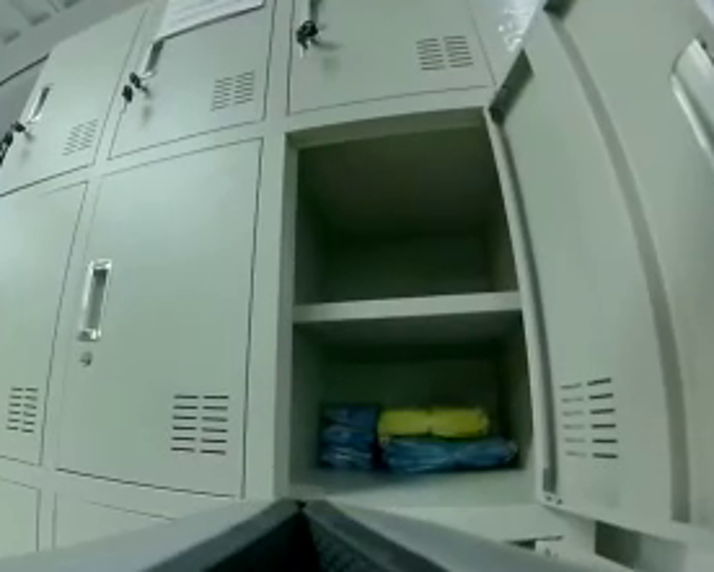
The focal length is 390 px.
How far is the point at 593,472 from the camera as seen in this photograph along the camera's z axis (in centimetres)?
26.8

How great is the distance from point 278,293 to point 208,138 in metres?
0.26

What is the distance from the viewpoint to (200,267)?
1.398 feet

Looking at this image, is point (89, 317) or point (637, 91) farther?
point (89, 317)

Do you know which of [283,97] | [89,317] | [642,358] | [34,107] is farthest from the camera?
[34,107]

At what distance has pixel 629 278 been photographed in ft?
0.80

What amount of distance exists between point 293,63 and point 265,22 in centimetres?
13.4

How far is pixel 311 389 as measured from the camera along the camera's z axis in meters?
0.58

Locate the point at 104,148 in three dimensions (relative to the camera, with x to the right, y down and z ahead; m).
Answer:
(-0.395, -0.224, 0.527)

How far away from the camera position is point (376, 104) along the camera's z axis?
1.525 ft

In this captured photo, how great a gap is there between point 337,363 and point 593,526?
0.55 m

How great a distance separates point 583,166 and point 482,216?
1.449 ft

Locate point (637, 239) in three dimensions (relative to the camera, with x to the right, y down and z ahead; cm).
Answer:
(19.0, -3.2, 24.0)

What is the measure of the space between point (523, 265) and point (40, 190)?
2.389 feet

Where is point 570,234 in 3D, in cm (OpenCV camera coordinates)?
(18.5, -4.5, 32.2)

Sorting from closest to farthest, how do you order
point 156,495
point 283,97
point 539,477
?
1. point 539,477
2. point 156,495
3. point 283,97

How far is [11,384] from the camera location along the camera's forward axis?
1.371 feet

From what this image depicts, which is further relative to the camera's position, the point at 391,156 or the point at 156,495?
the point at 391,156

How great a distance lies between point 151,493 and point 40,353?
263mm

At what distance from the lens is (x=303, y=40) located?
1.612 ft

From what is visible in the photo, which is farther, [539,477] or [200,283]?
[200,283]

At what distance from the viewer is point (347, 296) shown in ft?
2.67

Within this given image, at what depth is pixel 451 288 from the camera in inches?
31.14
